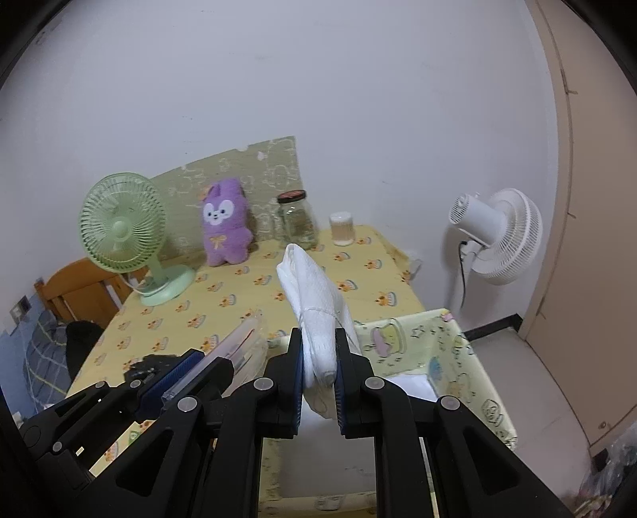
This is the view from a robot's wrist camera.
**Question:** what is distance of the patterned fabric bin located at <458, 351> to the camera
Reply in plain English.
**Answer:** About 18.2 cm from the camera.

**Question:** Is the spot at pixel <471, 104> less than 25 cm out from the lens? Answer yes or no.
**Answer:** no

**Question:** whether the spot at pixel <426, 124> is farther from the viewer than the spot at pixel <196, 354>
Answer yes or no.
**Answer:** yes

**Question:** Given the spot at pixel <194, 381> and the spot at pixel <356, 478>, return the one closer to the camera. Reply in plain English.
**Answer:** The spot at pixel <194, 381> is closer.

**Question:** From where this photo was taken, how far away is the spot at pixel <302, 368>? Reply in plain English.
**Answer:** Its depth is about 9.6 cm.

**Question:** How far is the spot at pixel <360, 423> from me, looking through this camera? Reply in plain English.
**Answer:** I'd say 6.5 cm.

